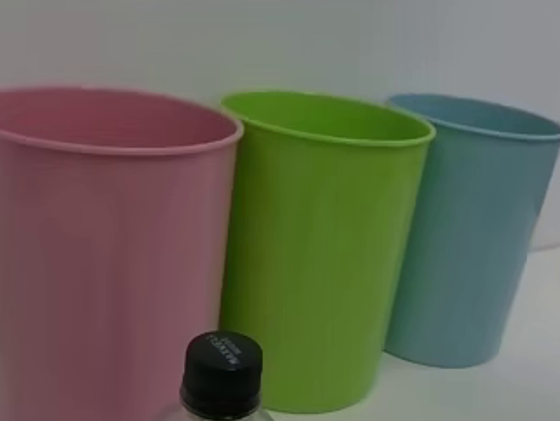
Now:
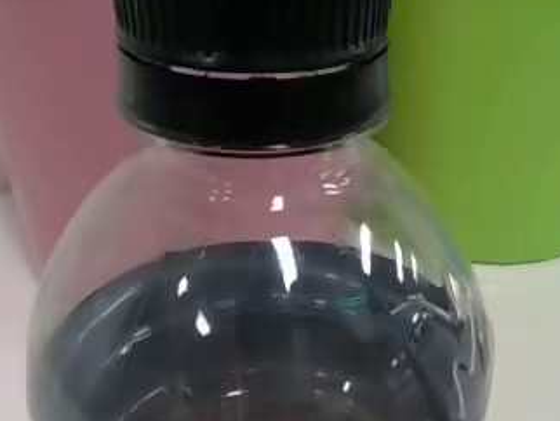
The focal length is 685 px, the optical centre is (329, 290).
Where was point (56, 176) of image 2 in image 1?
[41, 375]
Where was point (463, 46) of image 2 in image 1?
[283, 289]
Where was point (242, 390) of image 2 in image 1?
out of view
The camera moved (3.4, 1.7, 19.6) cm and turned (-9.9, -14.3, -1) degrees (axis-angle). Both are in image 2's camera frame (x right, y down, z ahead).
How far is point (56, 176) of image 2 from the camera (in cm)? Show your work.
Match in image 1: (41, 375)
Lens distortion: small
With the camera's turn undone = (41, 375) rotated by (9.9, 14.3, 1) degrees = (228, 251)
Parallax in x = 228 - 56 = 172 px
Pixels from centre = 228 - 329 = -101 px
Depth = (focal length × move right - pixels from centre × move ahead) / parallax = (685 × 3.4 - (-101) × 19.6) / 172 = (2329 - (-1979.6)) / 172 = 4308.6 / 172 = 25.1 cm
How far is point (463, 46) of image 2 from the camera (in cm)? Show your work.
Match in image 1: (283, 289)
Lens distortion: small
With the camera's turn undone = (283, 289) rotated by (9.9, 14.3, 1) degrees = (458, 169)
Parallax in y = 169 - 46 = 123 px
Pixels from centre = 169 - 290 = -121 px
Depth = (focal length × move down - pixels from centre × move ahead) / parallax = (685 × 1.7 - (-121) × 19.6) / 123 = (1164.5 - (-2371.6)) / 123 = 3536.1 / 123 = 28.7 cm
